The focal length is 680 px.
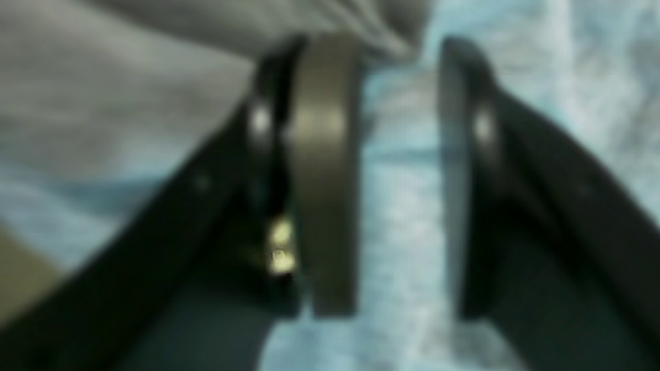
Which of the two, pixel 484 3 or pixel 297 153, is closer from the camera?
pixel 297 153

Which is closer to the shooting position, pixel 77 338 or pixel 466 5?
pixel 77 338

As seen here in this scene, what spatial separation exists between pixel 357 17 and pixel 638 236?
66 millimetres

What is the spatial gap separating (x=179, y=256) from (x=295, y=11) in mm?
60

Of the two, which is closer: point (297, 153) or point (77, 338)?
point (77, 338)

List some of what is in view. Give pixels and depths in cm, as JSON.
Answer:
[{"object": "T-shirt", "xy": [651, 88], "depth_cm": 11.8}]

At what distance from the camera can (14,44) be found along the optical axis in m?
0.123

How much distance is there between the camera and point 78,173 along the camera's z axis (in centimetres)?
13.2

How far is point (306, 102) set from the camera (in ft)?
0.289

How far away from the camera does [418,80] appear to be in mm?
122

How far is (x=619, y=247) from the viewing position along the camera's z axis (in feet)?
0.224

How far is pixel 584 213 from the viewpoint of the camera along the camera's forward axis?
2.89 inches

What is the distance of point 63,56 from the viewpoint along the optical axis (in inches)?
4.89

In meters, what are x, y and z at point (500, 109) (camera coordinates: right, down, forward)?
(0.023, -0.010, 0.090)

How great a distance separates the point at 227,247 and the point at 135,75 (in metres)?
0.057

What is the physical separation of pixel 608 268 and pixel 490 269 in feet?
0.092

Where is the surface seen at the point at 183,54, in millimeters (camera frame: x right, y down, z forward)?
(-26, -24, 124)

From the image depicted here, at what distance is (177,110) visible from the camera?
127 mm
